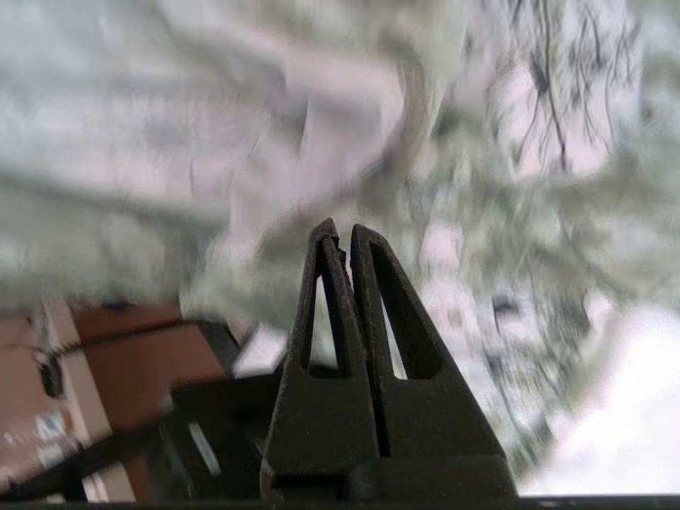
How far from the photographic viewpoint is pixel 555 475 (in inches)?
11.78

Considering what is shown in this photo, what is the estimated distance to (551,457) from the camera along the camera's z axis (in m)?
0.298

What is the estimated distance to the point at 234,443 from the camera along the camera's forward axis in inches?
14.20

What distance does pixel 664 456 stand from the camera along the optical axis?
0.262 m

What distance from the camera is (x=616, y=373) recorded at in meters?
0.272

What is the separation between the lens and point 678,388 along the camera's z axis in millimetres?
251

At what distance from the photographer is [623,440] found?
0.274 m

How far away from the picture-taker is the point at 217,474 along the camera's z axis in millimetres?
348

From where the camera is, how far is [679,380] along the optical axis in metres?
0.251
